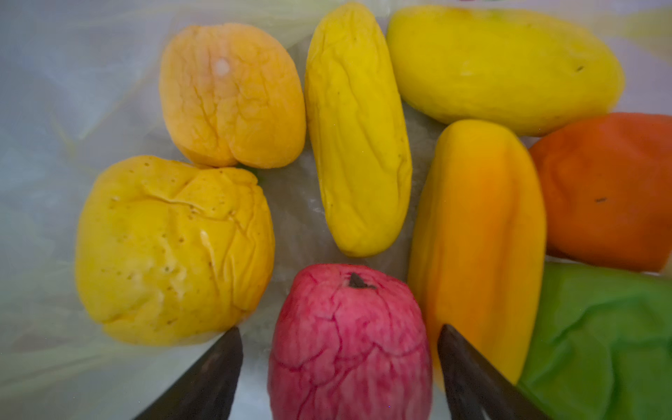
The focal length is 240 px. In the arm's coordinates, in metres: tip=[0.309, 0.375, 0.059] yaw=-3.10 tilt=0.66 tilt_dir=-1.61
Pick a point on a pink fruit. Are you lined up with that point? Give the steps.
Pink fruit: pixel (349, 363)
Going straight down, the gripper lands at: (335, 339)
Error right in the picture ≈ 0.003 m
Error up in the picture ≈ -0.001 m
Picture right, in the arm's axes = (cos(yaw), sin(yaw)) = (cos(-3.10), sin(-3.10)) = (-0.999, -0.042)
Picture up, in the arm's axes = (-sin(yaw), cos(yaw)) = (0.042, -0.999)
Move = error right * picture right + error up * picture up = 0.003 * (-0.999, -0.042) + (-0.001) * (0.042, -0.999) = (-0.003, 0.001) m
New position = tip + move = (0.309, 0.375) + (-0.003, 0.001) = (0.306, 0.376) m
Length of the move = sqrt((-0.003)^2 + 0.001^2) = 0.003 m
Lined up (within 0.02 m)? 0.003 < 0.02, so yes
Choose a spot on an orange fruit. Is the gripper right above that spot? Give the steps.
Orange fruit: pixel (480, 224)
Going straight down, the gripper lands at: (335, 339)
Error right in the picture ≈ 0.061 m
Error up in the picture ≈ 0.043 m
Picture right, in the arm's axes = (cos(yaw), sin(yaw)) = (cos(-3.10), sin(-3.10)) = (-0.999, -0.042)
Picture up, in the arm's axes = (-sin(yaw), cos(yaw)) = (0.042, -0.999)
Move = error right * picture right + error up * picture up = 0.061 * (-0.999, -0.042) + 0.043 * (0.042, -0.999) = (-0.059, -0.046) m
New position = tip + move = (0.309, 0.375) + (-0.059, -0.046) = (0.250, 0.329) m
Length of the move = sqrt((-0.059)^2 + (-0.046)^2) = 0.075 m
Lined up (within 0.02 m)? 0.075 >= 0.02, so no
